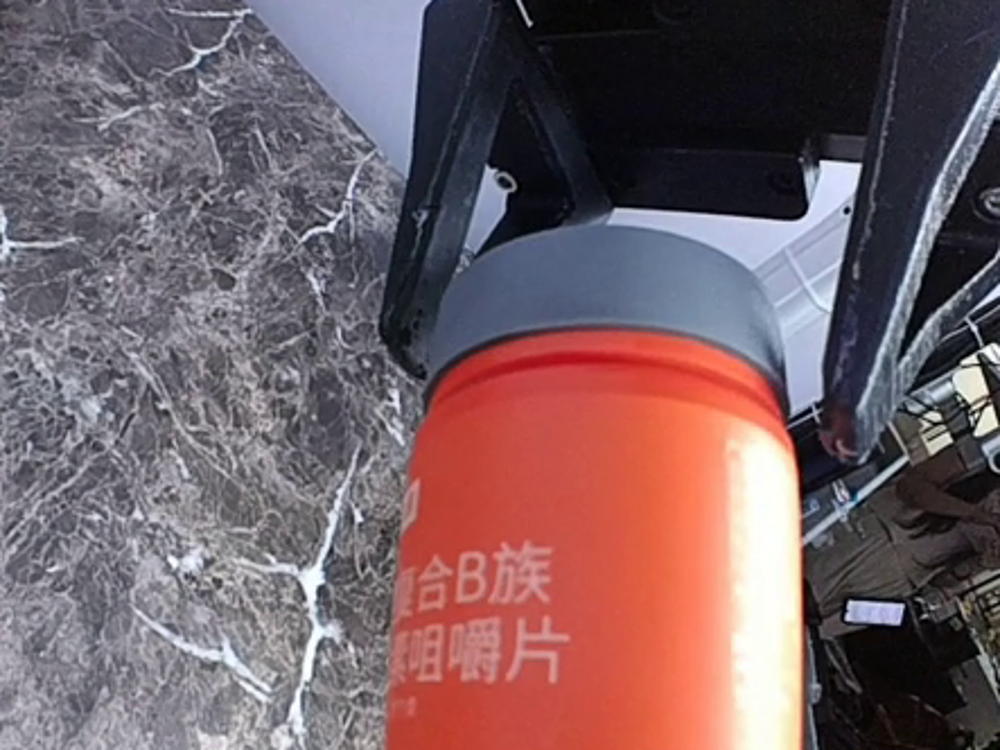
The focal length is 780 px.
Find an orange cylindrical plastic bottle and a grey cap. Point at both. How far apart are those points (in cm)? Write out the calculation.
Orange cylindrical plastic bottle: at (594, 714), depth ≈ 6.7 cm
Grey cap: at (569, 276), depth ≈ 9.0 cm
Difference in the image plane ≈ 4.4 cm
Depth difference = 9.0 - 6.7 = 2.3 cm
Total distance = √(difference in the image plane² + depth difference²) = √(4.4² + 2.3²) = 5.0 cm
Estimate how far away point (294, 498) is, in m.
0.374
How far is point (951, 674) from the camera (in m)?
3.507
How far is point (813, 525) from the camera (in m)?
0.952
